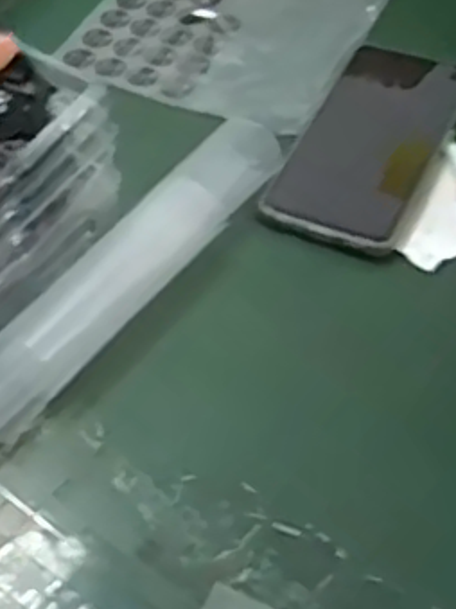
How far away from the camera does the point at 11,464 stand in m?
0.443

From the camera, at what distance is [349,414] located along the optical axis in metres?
0.518

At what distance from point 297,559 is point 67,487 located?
0.339ft

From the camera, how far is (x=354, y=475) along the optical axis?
1.662ft

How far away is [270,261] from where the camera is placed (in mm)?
537

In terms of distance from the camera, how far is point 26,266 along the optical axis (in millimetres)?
479

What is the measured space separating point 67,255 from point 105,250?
0.022m

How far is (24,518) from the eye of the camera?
1.404ft

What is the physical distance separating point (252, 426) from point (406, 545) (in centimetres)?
9.4

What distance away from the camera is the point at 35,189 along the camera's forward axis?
46.4 cm

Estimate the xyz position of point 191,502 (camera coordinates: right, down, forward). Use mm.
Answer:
(-16, 85, 434)

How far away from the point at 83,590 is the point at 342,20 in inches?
16.24

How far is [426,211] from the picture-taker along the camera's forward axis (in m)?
0.546

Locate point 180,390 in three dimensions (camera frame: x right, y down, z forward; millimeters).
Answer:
(-26, 45, 526)

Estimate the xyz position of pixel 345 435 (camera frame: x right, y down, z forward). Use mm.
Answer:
(58, 66, 515)

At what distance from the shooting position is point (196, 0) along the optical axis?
67.7 cm
